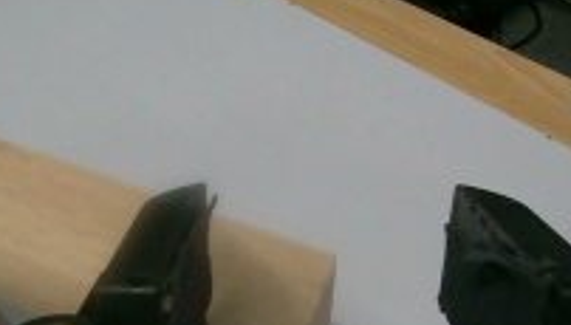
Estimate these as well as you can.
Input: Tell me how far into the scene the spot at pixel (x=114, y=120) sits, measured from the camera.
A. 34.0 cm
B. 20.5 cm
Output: A
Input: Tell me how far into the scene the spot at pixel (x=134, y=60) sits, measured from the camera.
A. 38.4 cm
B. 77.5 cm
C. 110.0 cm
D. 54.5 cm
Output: A
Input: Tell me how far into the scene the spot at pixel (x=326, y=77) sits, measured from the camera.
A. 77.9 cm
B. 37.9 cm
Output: B
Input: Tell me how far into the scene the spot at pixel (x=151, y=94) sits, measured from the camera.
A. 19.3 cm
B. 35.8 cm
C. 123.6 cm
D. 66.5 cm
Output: B
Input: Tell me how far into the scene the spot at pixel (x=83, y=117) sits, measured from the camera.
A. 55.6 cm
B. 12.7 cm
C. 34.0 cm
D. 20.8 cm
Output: C
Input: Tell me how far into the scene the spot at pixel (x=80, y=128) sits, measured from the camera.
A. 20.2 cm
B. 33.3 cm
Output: B
